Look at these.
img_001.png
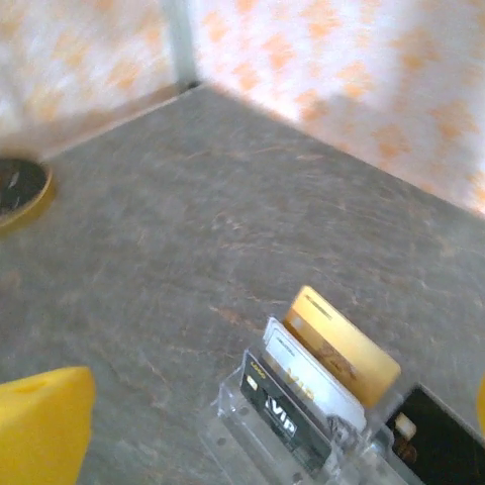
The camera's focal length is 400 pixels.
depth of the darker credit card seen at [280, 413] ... 11.0 inches.
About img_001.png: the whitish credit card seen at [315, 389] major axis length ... 3.5 inches.
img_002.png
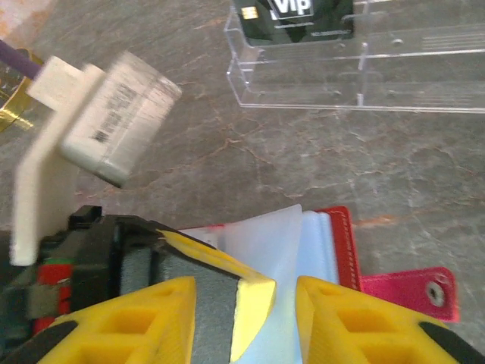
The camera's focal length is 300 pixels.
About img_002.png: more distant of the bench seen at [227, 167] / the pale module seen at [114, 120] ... The bench.
